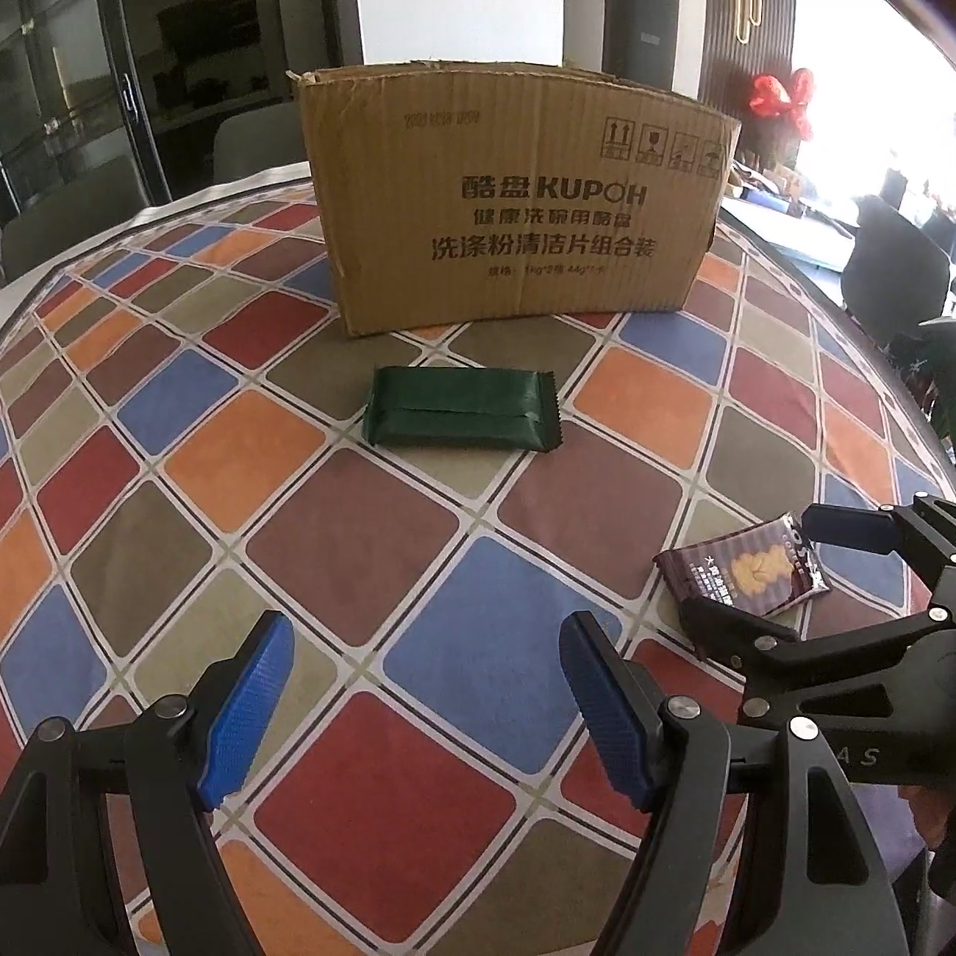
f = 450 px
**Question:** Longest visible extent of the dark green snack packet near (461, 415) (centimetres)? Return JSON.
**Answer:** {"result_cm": 8.9}

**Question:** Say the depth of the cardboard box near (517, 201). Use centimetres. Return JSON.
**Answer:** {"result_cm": 18.6}

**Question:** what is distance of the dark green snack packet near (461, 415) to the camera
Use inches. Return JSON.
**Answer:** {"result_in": 7.9}

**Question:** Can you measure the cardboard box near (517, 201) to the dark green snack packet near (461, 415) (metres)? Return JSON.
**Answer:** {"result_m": 0.114}

